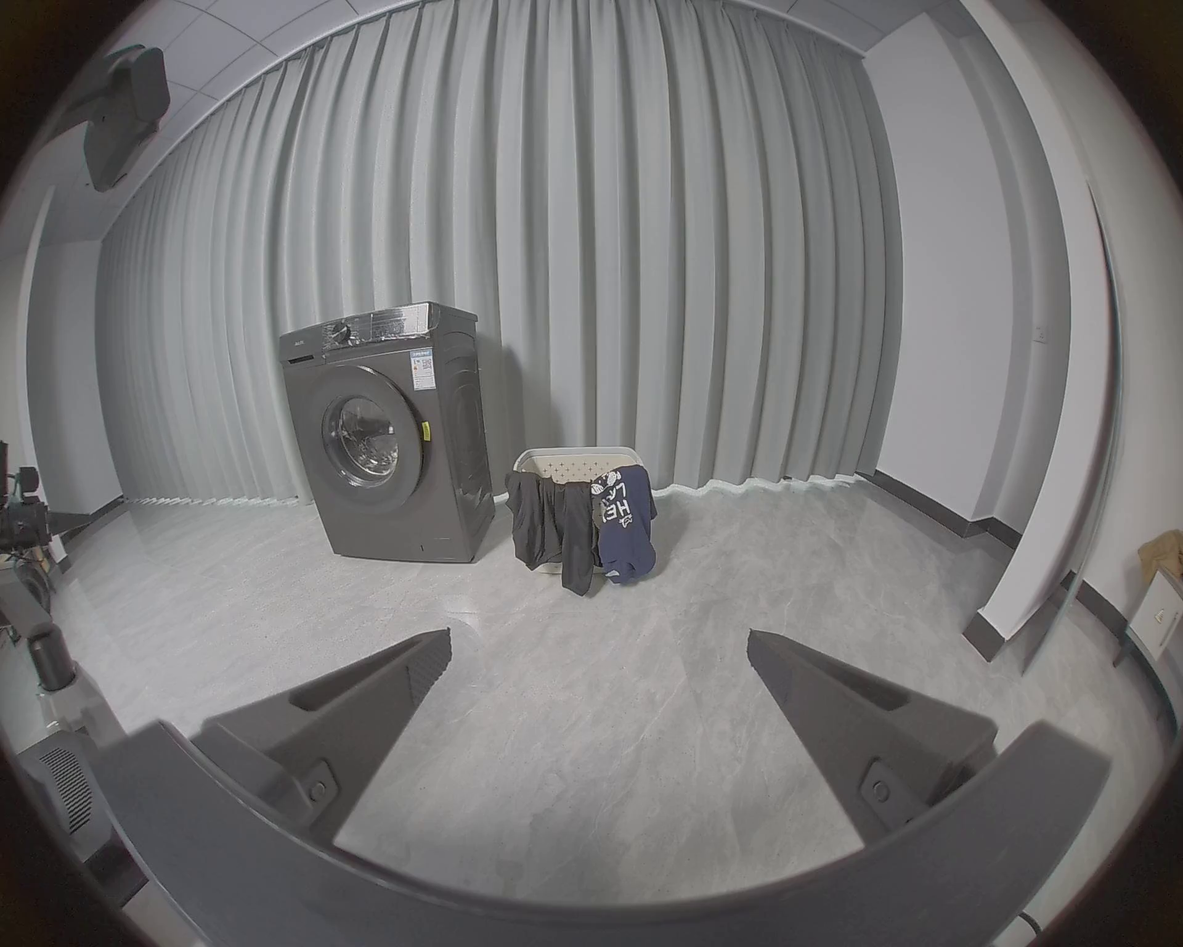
Across, is the navy garment seen at (621, 491) bigger than 400mm? (Y/N) Answer: N
Depth of the navy garment seen at (621, 491) from the viewer? No need to be exact. Answer: around 849mm
closer one? the machine seen at (384, 389) / the pale laundry basket Answer: the machine
